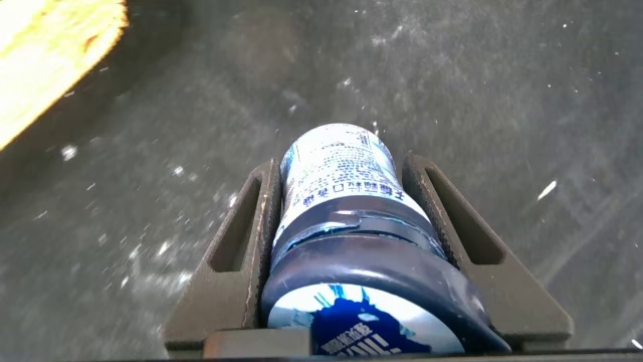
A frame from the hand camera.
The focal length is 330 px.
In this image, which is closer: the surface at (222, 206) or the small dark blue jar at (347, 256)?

The small dark blue jar at (347, 256)

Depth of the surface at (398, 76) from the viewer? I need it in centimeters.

20.7 centimeters

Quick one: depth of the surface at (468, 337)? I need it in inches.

2.6 inches

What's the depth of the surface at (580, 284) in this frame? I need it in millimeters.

275 millimeters

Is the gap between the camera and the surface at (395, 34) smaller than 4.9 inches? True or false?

False

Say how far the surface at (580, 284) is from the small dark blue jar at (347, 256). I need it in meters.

0.312 meters

